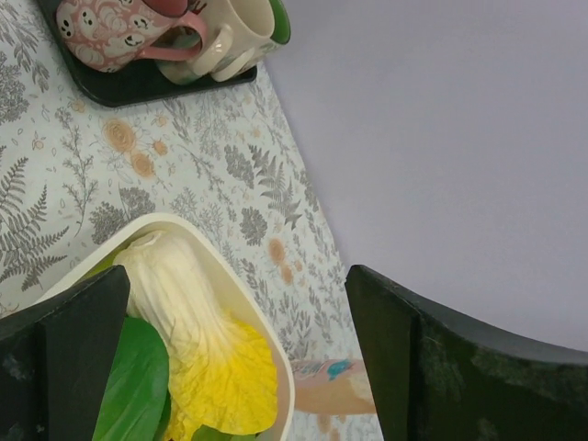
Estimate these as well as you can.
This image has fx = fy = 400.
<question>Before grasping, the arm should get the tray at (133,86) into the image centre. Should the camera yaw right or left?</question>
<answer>Left.</answer>
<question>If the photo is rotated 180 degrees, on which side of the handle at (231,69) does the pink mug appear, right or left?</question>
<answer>Right.</answer>
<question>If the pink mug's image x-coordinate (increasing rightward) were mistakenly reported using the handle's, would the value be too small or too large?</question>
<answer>Too large.</answer>
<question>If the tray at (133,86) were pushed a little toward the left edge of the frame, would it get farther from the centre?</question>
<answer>Yes.</answer>
